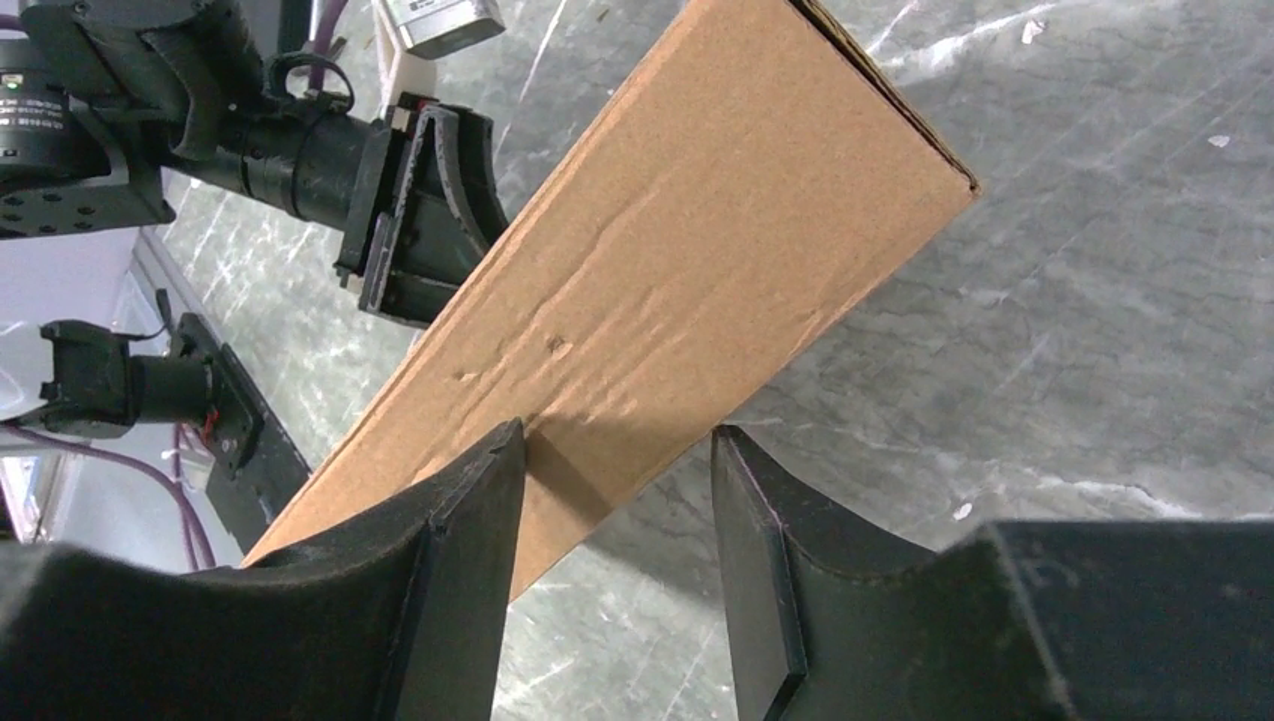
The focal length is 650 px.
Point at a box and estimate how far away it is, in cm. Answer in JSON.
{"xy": [757, 181], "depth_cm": 11.9}
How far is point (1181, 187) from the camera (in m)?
0.221
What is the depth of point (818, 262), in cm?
12.2
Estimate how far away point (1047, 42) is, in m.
0.247
